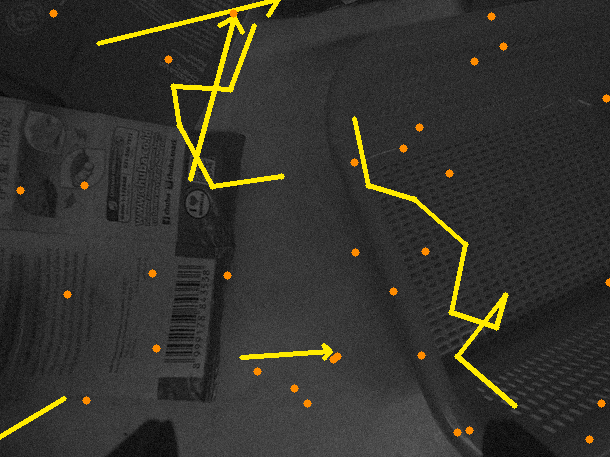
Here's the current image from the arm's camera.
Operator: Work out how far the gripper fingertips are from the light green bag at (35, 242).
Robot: 8.6 inches
